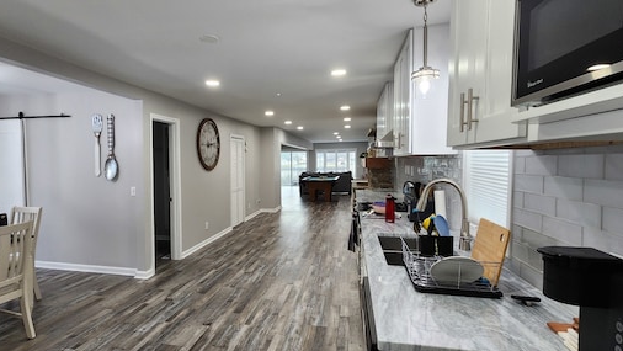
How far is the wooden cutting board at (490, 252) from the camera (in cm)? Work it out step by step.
Endpoints: (506, 227), (491, 286)
Actual size ≈ 25.7 cm
Apparent size = √((506 − 491)² + (286 − 227)²) = 61 px
Focal length ≈ 340 px
Depth = focal length × actual size / apparent size = 340 × 25.7 / 61 = 143.2 cm
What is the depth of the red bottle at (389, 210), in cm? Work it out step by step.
Endpoints: (389, 194), (389, 223)
Actual size ≈ 26.0 cm
Apparent size = 223 − 194 = 29 px
Depth = focal length × actual size / apparent size = 340 × 26.0 / 29 = 304.8 cm
